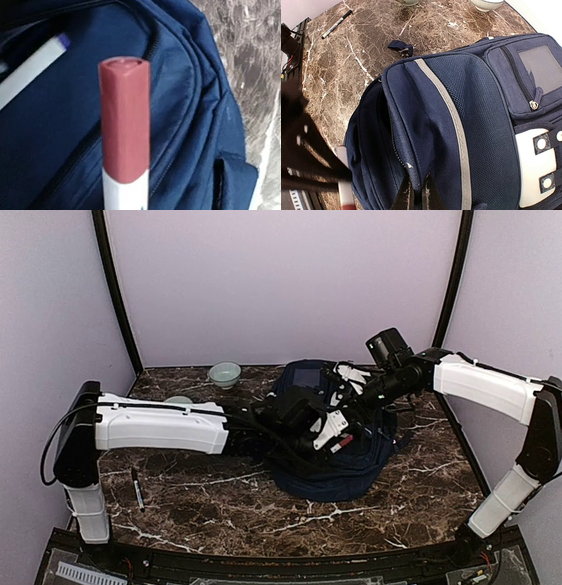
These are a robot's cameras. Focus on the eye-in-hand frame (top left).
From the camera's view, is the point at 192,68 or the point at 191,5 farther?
the point at 191,5

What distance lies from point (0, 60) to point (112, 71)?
5.33 inches

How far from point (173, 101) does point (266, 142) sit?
0.380 feet

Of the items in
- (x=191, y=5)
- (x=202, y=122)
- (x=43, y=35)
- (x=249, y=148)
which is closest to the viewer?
(x=202, y=122)

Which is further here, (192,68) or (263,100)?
(263,100)

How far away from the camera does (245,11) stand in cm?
27.6

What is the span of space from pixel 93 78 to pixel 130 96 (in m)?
0.111

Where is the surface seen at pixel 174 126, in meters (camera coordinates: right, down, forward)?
(0.018, 0.012, 0.162)

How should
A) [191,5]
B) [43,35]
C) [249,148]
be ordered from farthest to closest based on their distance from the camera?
[249,148]
[191,5]
[43,35]

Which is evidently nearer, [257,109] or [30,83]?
[30,83]

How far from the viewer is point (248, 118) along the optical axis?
24.6 centimetres

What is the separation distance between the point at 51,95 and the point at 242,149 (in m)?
0.135

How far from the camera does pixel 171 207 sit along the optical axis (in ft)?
0.484

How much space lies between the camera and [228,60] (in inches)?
10.34

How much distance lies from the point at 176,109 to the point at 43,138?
75 millimetres

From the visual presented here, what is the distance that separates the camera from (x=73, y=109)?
0.171 meters

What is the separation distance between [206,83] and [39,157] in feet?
0.343

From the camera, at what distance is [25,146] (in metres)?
0.162

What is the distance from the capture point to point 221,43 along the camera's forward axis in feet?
0.879

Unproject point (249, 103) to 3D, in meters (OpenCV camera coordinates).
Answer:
(0.092, 0.000, 0.250)

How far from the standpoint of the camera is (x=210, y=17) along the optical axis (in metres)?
0.277

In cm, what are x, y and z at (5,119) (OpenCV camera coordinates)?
(-7.8, 1.0, 16.6)

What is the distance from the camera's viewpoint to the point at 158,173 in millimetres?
152
